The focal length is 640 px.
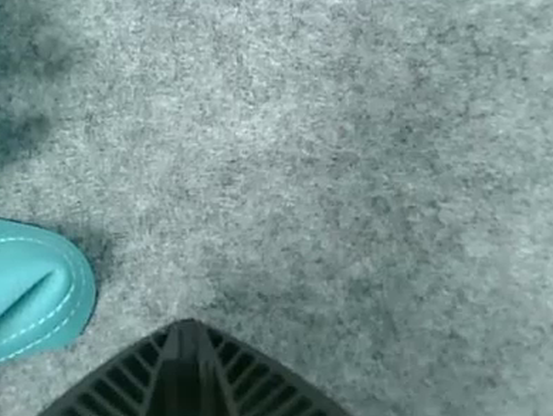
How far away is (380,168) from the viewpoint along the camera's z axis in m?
0.167

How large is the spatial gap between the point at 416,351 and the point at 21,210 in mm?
105

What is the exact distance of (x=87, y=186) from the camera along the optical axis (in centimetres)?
16.5

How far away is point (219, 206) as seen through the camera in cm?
16.4

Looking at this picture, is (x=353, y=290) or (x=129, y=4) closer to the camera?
(x=353, y=290)

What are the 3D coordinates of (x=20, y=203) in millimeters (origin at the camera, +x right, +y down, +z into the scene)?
(-67, -1, 163)

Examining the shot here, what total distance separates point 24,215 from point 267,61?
0.076 metres

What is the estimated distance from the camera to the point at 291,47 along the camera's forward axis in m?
0.177

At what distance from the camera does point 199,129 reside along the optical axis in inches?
6.68

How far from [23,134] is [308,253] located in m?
0.083

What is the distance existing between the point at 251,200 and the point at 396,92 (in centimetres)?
4.8

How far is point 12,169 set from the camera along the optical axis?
16.6cm

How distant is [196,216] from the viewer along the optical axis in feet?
0.534

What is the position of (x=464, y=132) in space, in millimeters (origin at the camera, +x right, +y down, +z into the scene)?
(48, -19, 170)

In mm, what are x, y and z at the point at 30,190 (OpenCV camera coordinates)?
(-64, -4, 164)

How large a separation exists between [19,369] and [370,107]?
0.364 feet

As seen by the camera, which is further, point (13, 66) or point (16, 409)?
point (13, 66)

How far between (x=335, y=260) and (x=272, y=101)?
46 mm

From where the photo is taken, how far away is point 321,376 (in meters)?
0.151

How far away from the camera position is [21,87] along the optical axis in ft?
0.568

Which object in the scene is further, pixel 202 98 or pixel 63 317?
pixel 202 98
